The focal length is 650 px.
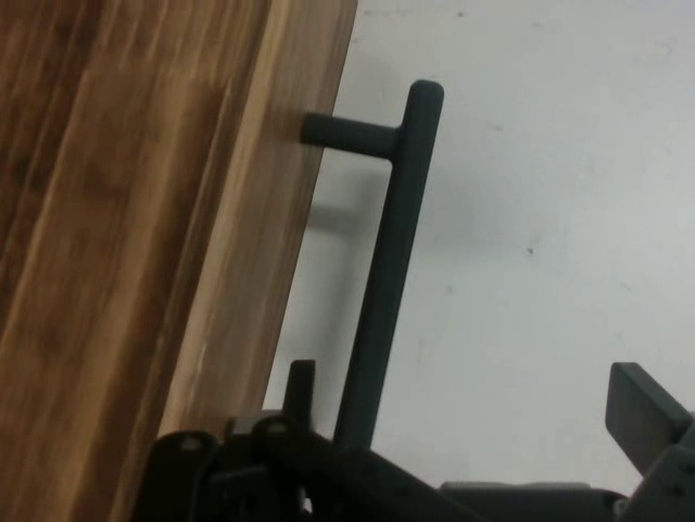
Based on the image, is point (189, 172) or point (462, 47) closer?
point (189, 172)

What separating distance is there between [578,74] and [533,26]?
3.5cm

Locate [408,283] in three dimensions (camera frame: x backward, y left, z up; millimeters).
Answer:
(-325, -30, -11)

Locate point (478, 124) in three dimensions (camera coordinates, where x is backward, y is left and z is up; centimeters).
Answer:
(-33.9, -6.7, 7.0)

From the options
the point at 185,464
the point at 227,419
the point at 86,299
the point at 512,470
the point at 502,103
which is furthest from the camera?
the point at 502,103

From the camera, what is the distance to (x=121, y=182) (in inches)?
7.94

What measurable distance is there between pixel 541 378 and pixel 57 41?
0.797ft

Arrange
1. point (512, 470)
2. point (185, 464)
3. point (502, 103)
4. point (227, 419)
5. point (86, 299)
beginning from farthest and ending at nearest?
1. point (502, 103)
2. point (512, 470)
3. point (227, 419)
4. point (86, 299)
5. point (185, 464)

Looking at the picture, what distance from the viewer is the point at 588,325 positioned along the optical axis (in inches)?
12.30

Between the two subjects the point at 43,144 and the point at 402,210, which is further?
the point at 402,210

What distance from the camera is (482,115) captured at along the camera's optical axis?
13.37 inches

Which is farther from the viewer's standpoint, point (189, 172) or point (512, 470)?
point (512, 470)

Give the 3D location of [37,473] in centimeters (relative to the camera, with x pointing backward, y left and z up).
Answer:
(-18.7, 8.8, -6.0)

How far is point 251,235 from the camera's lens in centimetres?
23.2

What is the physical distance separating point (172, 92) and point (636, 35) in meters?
0.252

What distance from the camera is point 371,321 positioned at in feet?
0.818

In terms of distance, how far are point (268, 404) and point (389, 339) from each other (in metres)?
0.094

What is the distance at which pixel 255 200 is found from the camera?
0.228 meters

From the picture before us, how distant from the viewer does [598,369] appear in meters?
0.308

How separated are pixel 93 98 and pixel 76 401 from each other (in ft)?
0.306

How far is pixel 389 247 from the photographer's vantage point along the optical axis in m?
0.255

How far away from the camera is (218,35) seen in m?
0.207

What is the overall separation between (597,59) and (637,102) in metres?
0.031
